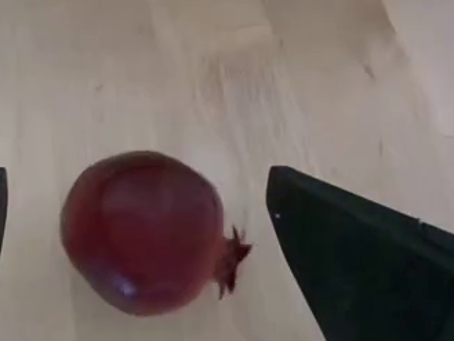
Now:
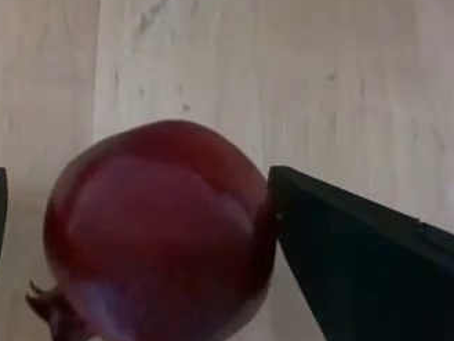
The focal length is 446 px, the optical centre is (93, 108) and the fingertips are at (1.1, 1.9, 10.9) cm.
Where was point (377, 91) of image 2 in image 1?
[130, 92]
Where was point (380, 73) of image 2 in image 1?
[131, 79]
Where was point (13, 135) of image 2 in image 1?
out of view
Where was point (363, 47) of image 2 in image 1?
[118, 62]
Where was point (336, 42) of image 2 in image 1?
[98, 62]
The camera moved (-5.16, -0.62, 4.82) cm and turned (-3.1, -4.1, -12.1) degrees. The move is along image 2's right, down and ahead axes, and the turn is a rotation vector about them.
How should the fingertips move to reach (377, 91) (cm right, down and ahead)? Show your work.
In image 1: (130, 92)
Lens distortion: small
Corrected for the turn = (130, 92) rotated by (3.1, 4.1, 12.1) degrees = (167, 79)
Parallax in x = 167 − 377 = -210 px
Pixels from centre = 167 − 93 = 74 px
Depth = (focal length × move right − pixels from centre × move ahead) / parallax = (446 × (-5.16) − 74 × 4.82) / (-210) = (-2301.36 − 356.68) / (-210) = -2658.04 / (-210) = 12.7 cm
Right of the camera = (x − centre x) × depth / focal length = (377 − 93) × 12.7 / 446 = 8.1 cm
Down from the camera = (y − centre y) × depth / focal length = (91 − 108) × 12.7 / 446 = -0.5 cm
From the fingertips = (right, down, depth) − fingertips = (8.1, -0.5, 12.7) − (1.1, 1.9, 10.9) = (7.0, -2.4, 1.8) cm
Would the fingertips close on that exact spot? no
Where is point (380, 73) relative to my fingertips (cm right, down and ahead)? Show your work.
In image 1: (131, 79)
Lens distortion: small
Corrected for the turn = (131, 79) rotated by (3.1, 4.1, 12.1) degrees = (171, 67)
Parallax in x = 171 − 380 = -209 px
Pixels from centre = 171 − 93 = 78 px
Depth = (focal length × move right − pixels from centre × move ahead) / parallax = (446 × (-5.16) − 78 × 4.82) / (-209) = (-2301.36 − 375.96) / (-209) = -2677.32 / (-209) = 12.8 cm
Right of the camera = (x − centre x) × depth / focal length = (380 − 93) × 12.8 / 446 = 8.2 cm
Down from the camera = (y − centre y) × depth / focal length = (73 − 108) × 12.8 / 446 = -1.0 cm
From the fingertips = (right, down, depth) − fingertips = (8.2, -1.0, 12.8) − (1.1, 1.9, 10.9) = (7.1, -2.9, 1.9) cm
Would the fingertips close on that exact spot? no
